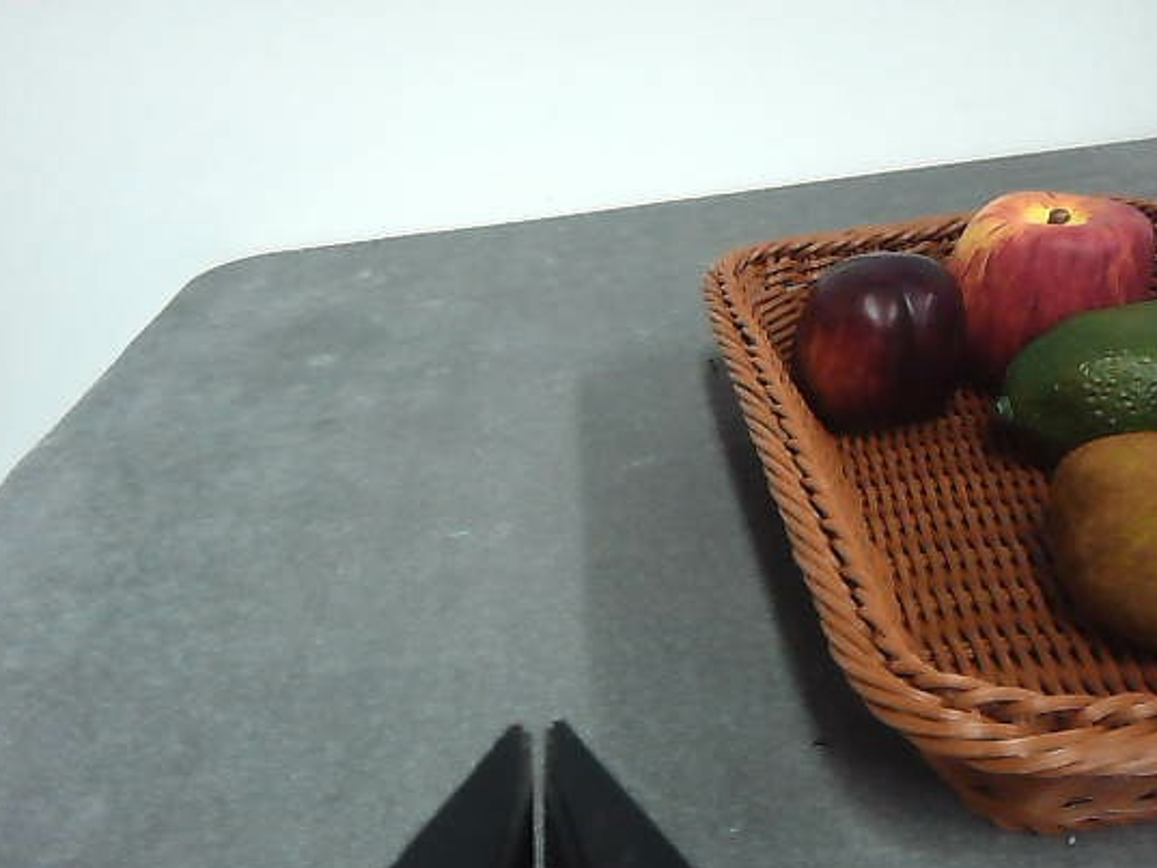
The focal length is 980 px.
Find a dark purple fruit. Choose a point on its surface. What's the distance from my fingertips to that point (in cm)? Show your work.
Where the fingertips would meet: at (547, 753), depth ≈ 12.3 cm
Dark purple fruit: at (877, 332), depth ≈ 34.4 cm
Ahead = object depth − fingertip depth = 34.4 − 12.3 = 22.1 cm
Right of the fingertips ≈ 11.8 cm
Down from the fingertips ≈ -9.5 cm
Distance = √(ahead² + right² + down²) = √(22.1² + 11.8² + (-9.5)²) = 26.8 cm
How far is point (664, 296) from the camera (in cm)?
55.2
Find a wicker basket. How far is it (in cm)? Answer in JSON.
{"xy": [869, 625], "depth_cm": 21.5}
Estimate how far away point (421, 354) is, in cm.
52.9
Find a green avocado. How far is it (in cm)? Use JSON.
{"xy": [1117, 371], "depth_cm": 30.6}
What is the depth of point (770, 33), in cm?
63.6
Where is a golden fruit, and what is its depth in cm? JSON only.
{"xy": [1136, 539], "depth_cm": 24.7}
